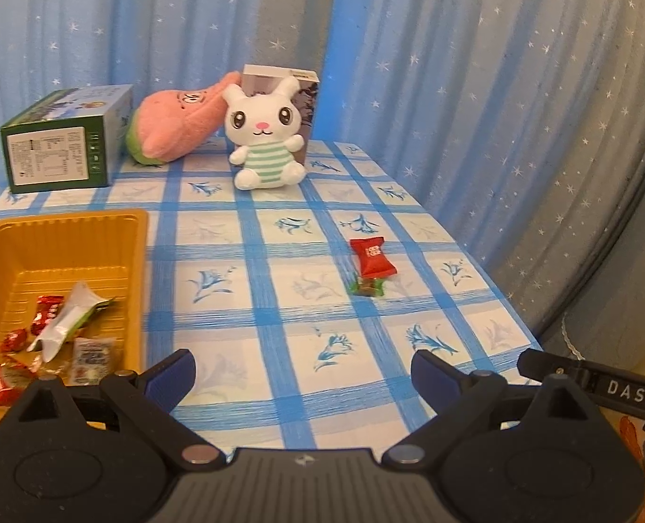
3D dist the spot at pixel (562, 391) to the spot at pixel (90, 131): 0.61 meters
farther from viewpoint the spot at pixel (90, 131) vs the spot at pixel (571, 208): the spot at pixel (571, 208)
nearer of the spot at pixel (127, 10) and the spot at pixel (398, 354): the spot at pixel (398, 354)
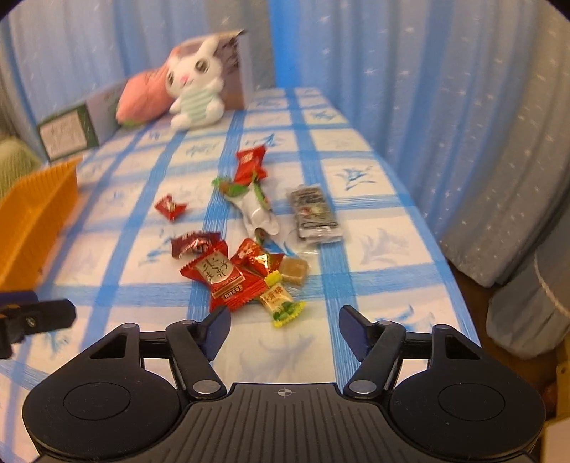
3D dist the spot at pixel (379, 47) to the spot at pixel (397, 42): 0.05 meters
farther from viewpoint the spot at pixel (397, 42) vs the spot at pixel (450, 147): the spot at pixel (450, 147)
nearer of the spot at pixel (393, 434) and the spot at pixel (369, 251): the spot at pixel (393, 434)
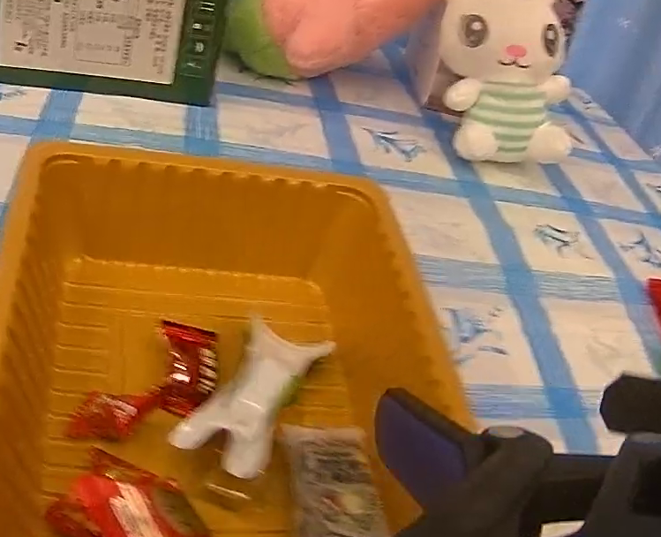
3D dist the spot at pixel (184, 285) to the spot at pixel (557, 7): 0.47 meters
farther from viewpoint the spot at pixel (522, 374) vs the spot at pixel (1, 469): the spot at pixel (522, 374)
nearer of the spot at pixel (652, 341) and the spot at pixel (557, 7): the spot at pixel (652, 341)
